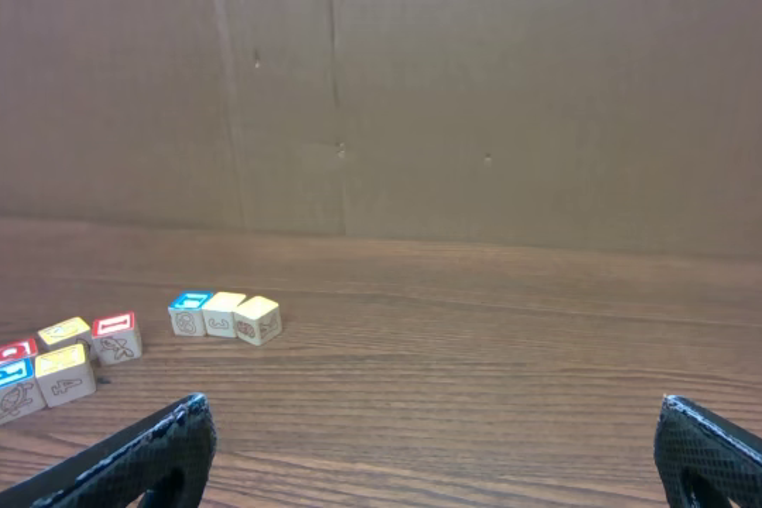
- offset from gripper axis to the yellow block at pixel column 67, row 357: 11.2 in to the left / 5.8 in down
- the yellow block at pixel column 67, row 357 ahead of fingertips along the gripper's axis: 8.3 in
